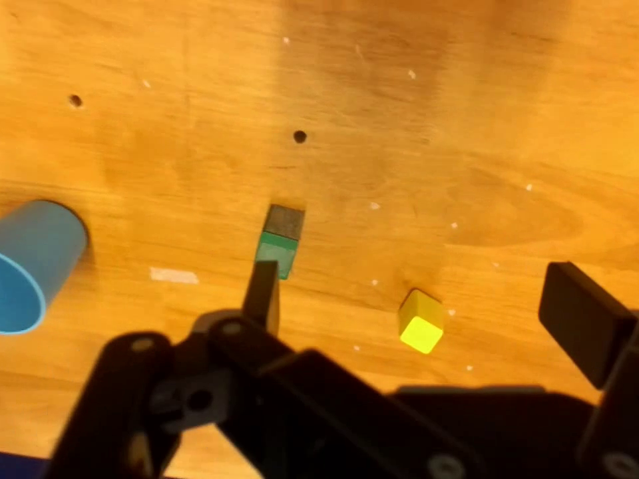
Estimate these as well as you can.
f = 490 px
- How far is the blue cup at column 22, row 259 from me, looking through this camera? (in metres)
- 0.327 m
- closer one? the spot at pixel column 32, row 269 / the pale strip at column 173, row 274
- the spot at pixel column 32, row 269
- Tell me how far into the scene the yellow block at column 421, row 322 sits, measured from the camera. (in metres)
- 0.383 m
